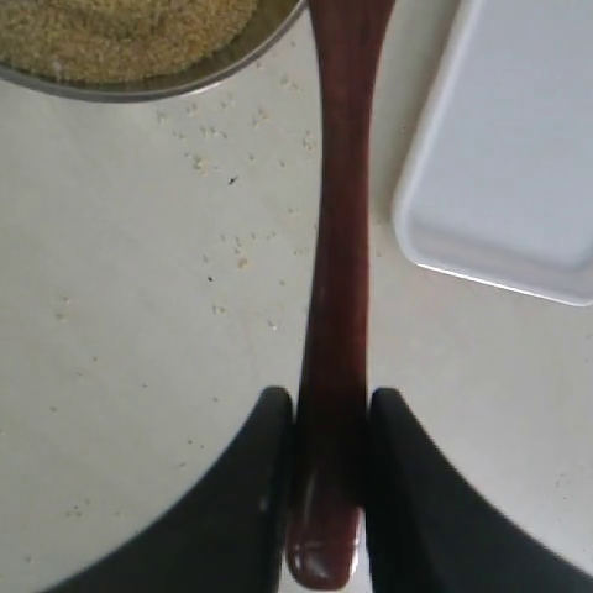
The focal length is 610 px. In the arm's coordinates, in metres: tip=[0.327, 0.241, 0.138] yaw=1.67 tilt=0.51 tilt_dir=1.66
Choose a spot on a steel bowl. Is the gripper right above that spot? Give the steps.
Steel bowl: pixel (274, 17)
Spot straight below the gripper: (143, 232)
Gap right in the picture ≈ 0.031 m
Gap up in the picture ≈ 0.077 m
Picture right, in the arm's axes = (cos(yaw), sin(yaw)) = (cos(1.67), sin(1.67)) = (-0.099, 0.995)
Picture up, in the arm's axes = (-sin(yaw), cos(yaw)) = (-0.995, -0.099)
Move = gap right · picture right + gap up · picture up = 0.031 · (-0.099, 0.995) + 0.077 · (-0.995, -0.099) = (-0.080, 0.023) m
Target = tip + move = (0.327, 0.241) + (-0.080, 0.023) = (0.247, 0.264) m
Distance to move = √((-0.080)² + 0.023²) = 0.083 m
Lined up (within 0.02 m)? 0.083 ≥ 0.02, so no
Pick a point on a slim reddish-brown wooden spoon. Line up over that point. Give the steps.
Slim reddish-brown wooden spoon: pixel (349, 25)
Spot straight below the gripper: (143, 232)
Gap right in the picture ≈ 0.007 m
Gap up in the picture ≈ 0.075 m
Picture right, in the arm's axes = (cos(yaw), sin(yaw)) = (cos(1.67), sin(1.67)) = (-0.099, 0.995)
Picture up, in the arm's axes = (-sin(yaw), cos(yaw)) = (-0.995, -0.099)
Move = gap right · picture right + gap up · picture up = 0.007 · (-0.099, 0.995) + 0.075 · (-0.995, -0.099) = (-0.075, 0.000) m
Target = tip + move = (0.327, 0.241) + (-0.075, 0.000) = (0.252, 0.241) m
Distance to move = √((-0.075)² + 0.000²) = 0.075 m
Lined up before the move (within 0.02 m)? 0.075 ≥ 0.02, so no
